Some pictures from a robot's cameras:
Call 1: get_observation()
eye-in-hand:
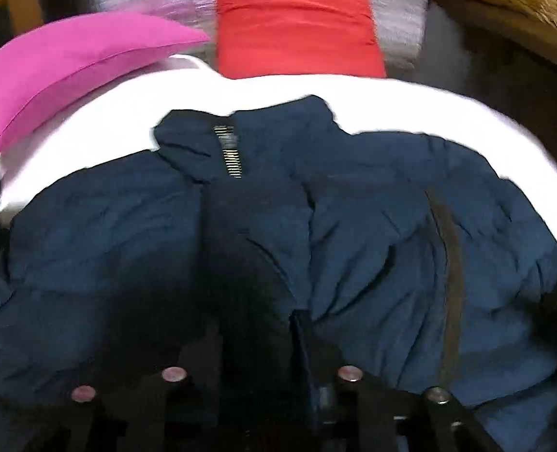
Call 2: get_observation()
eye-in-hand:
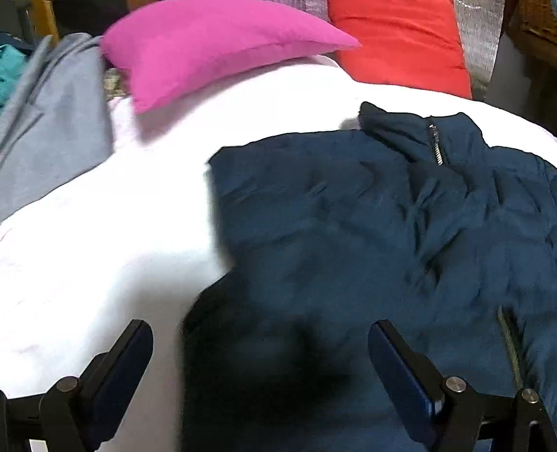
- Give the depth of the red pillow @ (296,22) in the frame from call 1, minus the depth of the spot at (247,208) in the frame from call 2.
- 338 mm
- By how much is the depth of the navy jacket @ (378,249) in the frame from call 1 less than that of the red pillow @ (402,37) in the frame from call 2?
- 455 mm
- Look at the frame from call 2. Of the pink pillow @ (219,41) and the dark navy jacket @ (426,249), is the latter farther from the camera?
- nope
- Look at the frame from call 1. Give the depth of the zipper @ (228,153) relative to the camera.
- roughly 231 mm
